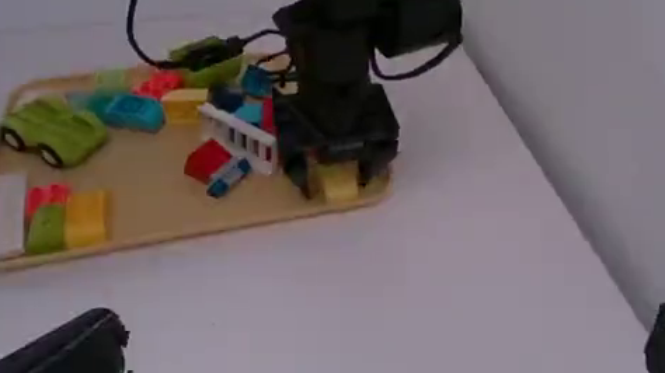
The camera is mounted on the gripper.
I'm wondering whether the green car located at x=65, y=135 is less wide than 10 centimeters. Yes.
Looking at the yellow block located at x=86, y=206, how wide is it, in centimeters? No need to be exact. About 3 centimeters.
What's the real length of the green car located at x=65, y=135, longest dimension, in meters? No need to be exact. About 0.09 meters.
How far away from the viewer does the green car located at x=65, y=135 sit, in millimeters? About 544 millimeters.
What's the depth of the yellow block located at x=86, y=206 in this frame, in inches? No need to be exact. About 19 inches.
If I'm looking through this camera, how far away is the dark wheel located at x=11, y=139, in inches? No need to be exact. About 21 inches.
